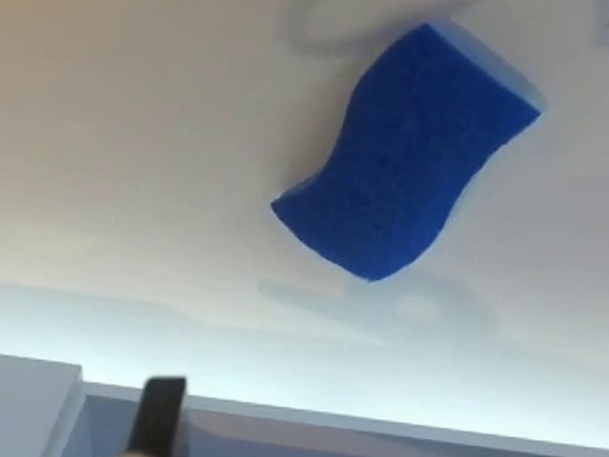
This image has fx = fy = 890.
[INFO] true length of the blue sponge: 121 millimetres
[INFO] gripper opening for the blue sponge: 66 millimetres
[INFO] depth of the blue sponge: 392 millimetres
